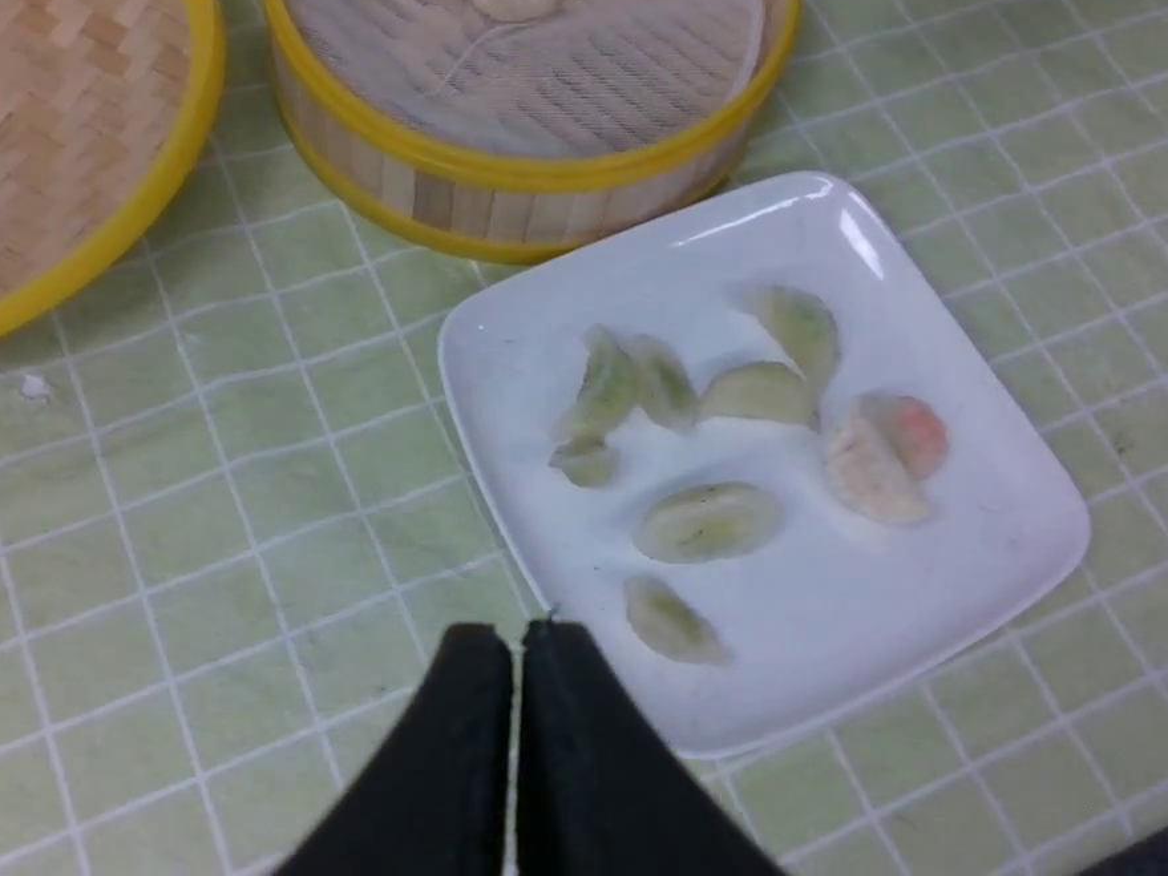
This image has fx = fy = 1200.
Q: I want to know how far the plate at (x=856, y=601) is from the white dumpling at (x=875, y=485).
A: approximately 5.0 cm
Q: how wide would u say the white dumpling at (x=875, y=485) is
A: approximately 3.1 cm
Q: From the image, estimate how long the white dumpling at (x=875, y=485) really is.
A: approximately 4.8 cm
